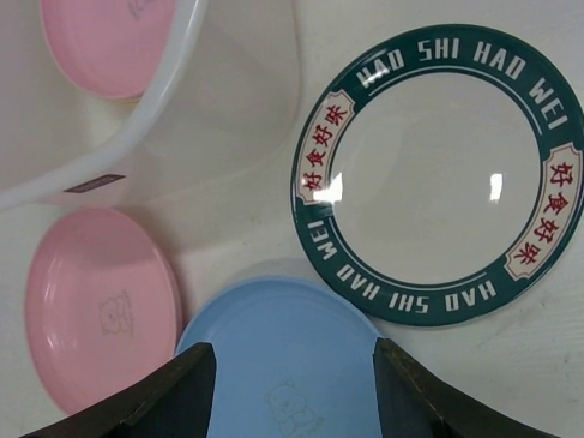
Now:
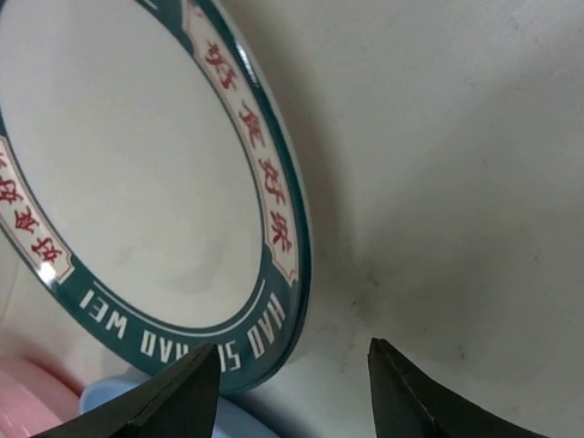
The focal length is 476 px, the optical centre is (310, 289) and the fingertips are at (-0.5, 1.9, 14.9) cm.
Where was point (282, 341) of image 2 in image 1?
[482, 308]
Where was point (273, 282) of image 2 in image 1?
[495, 276]
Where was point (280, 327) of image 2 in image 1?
[485, 299]
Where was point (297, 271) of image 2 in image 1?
[530, 275]
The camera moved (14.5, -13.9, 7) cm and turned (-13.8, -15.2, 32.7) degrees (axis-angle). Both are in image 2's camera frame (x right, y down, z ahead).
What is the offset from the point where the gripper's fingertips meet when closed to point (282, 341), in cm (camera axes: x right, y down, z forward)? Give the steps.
In image 1: (482, 308)
Lens distortion: small
Without the rotation = (482, 308) rotated by (13.8, 15.2, -32.7) degrees = (593, 35)
Parallax in x = 593 − 282 = 311 px
Pixels from centre = 593 − 310 = 283 px
Depth = (focal length × move right − pixels from centre × move ahead) ÷ parallax = (476 × 14.5 − 283 × 7) ÷ 311 = (6902 − 1981) ÷ 311 = 4921 ÷ 311 = 15.8 cm
Right of the camera = (x − centre x) × depth ÷ focal length = (282 − 310) × 15.8 ÷ 476 = -0.9 cm
Down from the camera = (y − centre y) × depth ÷ focal length = (341 − 289) × 15.8 ÷ 476 = 1.7 cm
Offset = (right, down, depth) − fingertips = (-0.9, 1.7, 15.8) − (-0.5, 1.9, 14.9) = (-0.4, -0.2, 0.9) cm
If I closed now, would that point be between the fingertips? maybe
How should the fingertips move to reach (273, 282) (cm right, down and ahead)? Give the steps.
In image 1: (495, 276)
Lens distortion: small
Without the rotation = (495, 276) rotated by (13.8, 15.2, -32.7) degrees = (590, -11)
Parallax in x = 590 − 273 = 317 px
Pixels from centre = 590 − 310 = 280 px
Depth = (focal length × move right − pixels from centre × move ahead) ÷ parallax = (476 × 14.5 − 280 × 7) ÷ 317 = (6902 − 1960) ÷ 317 = 4942 ÷ 317 = 15.6 cm
Right of the camera = (x − centre x) × depth ÷ focal length = (273 − 310) × 15.6 ÷ 476 = -1.2 cm
Down from the camera = (y − centre y) × depth ÷ focal length = (282 − 289) × 15.6 ÷ 476 = -0.2 cm
Offset = (right, down, depth) − fingertips = (-1.2, -0.2, 15.6) − (-0.5, 1.9, 14.9) = (-0.7, -2.1, 0.7) cm
If I closed now, would that point be between the fingertips? no
